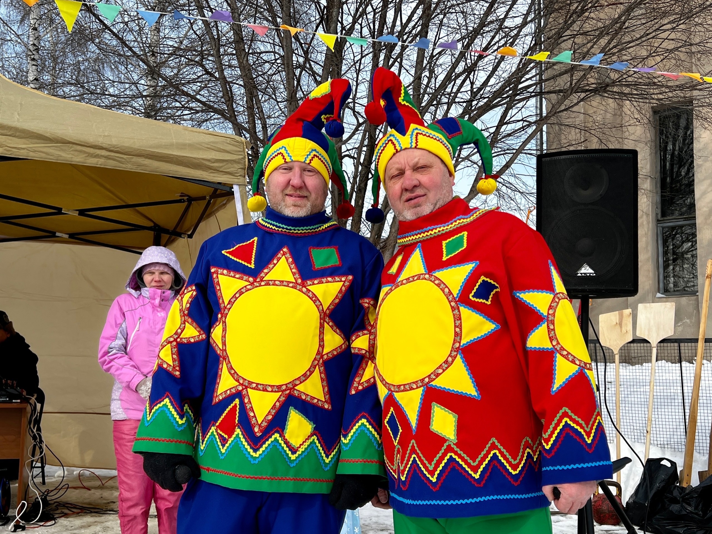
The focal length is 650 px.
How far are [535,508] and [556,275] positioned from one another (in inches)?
24.4

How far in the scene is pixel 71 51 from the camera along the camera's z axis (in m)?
6.82

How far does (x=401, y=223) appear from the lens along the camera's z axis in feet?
6.85

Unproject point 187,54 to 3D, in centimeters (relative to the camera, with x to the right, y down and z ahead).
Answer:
(-158, -199, 607)

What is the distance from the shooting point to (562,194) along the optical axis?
3.45 m

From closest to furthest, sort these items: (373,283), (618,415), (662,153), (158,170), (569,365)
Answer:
(569,365) → (373,283) → (158,170) → (618,415) → (662,153)

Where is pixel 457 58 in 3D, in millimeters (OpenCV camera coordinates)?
(882, -1817, 5660)

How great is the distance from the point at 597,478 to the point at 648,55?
487 centimetres

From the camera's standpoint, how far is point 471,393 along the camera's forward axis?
1.72m

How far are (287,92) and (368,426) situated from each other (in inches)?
171

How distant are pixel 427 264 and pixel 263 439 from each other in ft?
2.28

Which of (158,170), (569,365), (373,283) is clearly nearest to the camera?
(569,365)

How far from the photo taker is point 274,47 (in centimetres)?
614

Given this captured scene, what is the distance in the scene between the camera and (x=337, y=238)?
216 centimetres

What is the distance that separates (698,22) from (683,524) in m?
4.47

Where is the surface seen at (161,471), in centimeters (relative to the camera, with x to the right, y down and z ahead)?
(-56, 59, 188)

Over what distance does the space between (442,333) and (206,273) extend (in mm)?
812

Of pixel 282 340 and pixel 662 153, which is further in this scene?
pixel 662 153

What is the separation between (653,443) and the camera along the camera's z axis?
5.93 metres

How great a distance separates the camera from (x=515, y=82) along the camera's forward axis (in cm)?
579

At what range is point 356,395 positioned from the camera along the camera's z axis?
6.40ft

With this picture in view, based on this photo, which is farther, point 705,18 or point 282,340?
point 705,18

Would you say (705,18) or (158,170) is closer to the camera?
(158,170)
